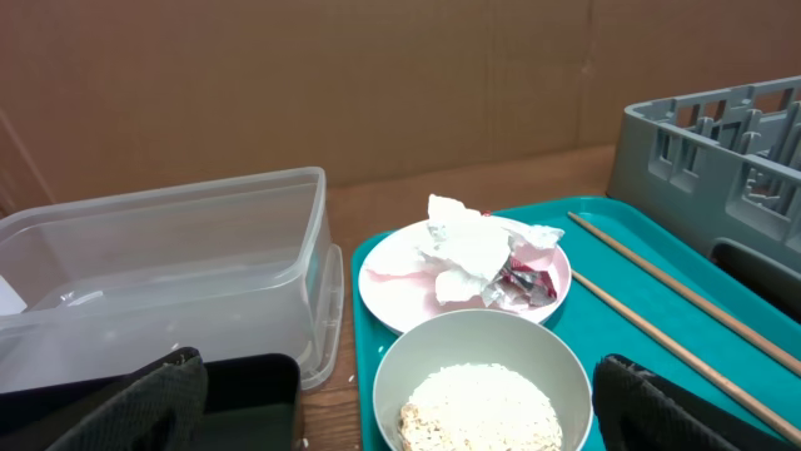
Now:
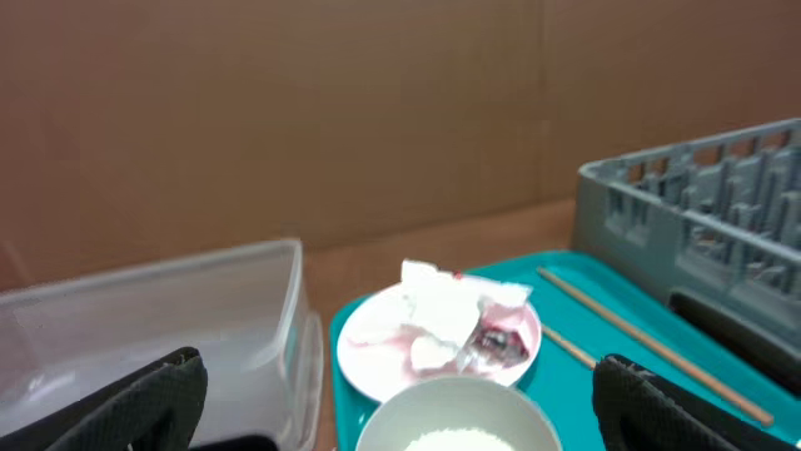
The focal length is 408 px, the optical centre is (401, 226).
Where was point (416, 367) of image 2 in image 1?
[440, 300]
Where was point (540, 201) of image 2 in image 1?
[575, 145]
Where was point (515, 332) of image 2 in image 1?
[544, 273]
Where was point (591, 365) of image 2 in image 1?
[622, 311]
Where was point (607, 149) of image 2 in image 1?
[655, 92]
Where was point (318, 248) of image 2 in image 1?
[341, 184]
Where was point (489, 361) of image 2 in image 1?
[515, 300]
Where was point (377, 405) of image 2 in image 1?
[398, 336]
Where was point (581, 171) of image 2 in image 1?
[627, 110]
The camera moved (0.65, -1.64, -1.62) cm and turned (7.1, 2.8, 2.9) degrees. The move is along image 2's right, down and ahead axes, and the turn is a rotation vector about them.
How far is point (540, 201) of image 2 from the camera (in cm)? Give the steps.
Match in image 1: (575, 145)
Lens distortion: small
Without the rotation = (575, 145) rotated by (-7.1, -2.8, -2.9) degrees = (546, 190)
Disparity in y = 190 − 201 = -11 px
Pixels from centre = 190 − 226 = -36 px
Depth = (focal length × move down − pixels from centre × move ahead) ÷ disparity = (408 × (-1.64) − (-36) × (-1.62)) ÷ (-11) = (-669.12 − 58.32) ÷ (-11) = -727.44 ÷ (-11) = 66.1 cm
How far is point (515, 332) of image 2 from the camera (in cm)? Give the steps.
Match in image 1: (544, 273)
Lens distortion: small
Without the rotation = (544, 273) rotated by (-7.1, -2.8, -2.9) degrees = (528, 317)
Disparity in y = 317 − 332 = -15 px
Pixels from centre = 317 − 226 = 91 px
Depth = (focal length × move down − pixels from centre × move ahead) ÷ disparity = (408 × (-1.64) − 91 × (-1.62)) ÷ (-15) = (-669.12 − (-147.42)) ÷ (-15) = -521.7 ÷ (-15) = 34.8 cm
